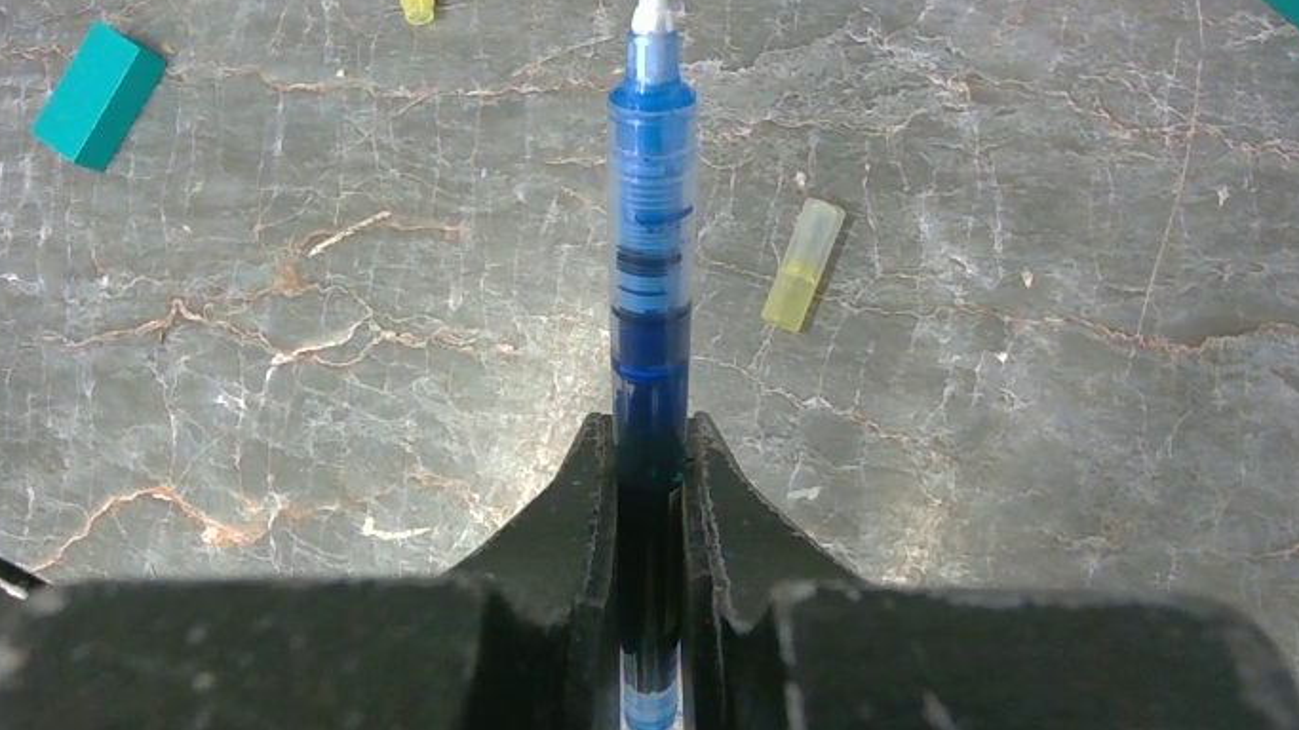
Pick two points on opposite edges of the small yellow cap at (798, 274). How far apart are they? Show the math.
True size ≈ 3.8 cm
Edges: (779, 325), (826, 205)
Size in the image = √((826 − 779)² + (325 − 205)²) = 129 px
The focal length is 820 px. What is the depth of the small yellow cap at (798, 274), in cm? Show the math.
Depth = focal length × true size / size in the image = 820 × 3.8 / 129 = 24.2 cm
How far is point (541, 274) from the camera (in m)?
0.269
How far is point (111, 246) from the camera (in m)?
0.306
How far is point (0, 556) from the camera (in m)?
0.302
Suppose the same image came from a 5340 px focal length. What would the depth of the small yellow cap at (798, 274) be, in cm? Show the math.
Depth = focal length × true size / size in the image = 5340 × 3.8 / 129 = 157.3 cm
